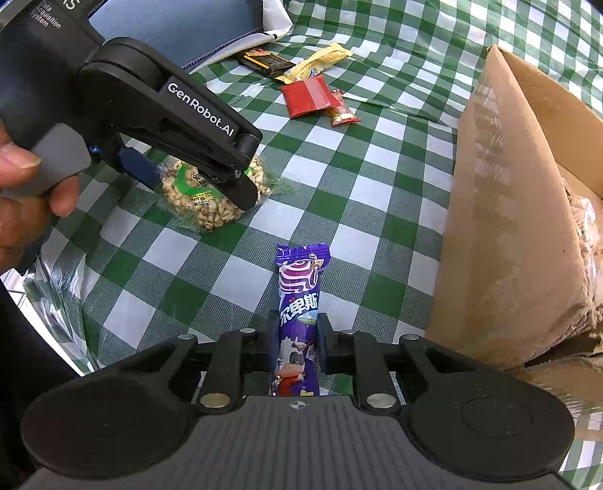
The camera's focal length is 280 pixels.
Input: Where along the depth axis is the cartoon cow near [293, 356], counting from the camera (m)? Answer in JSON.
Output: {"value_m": 0.121}
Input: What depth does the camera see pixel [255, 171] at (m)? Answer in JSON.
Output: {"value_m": 0.196}
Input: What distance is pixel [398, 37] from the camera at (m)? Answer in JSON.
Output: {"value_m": 0.377}
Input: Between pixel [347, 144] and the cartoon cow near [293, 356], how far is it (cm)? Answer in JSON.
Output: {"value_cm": 21.4}
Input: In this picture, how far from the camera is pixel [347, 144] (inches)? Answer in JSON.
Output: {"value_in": 10.3}
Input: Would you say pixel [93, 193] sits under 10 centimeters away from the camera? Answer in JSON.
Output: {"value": false}
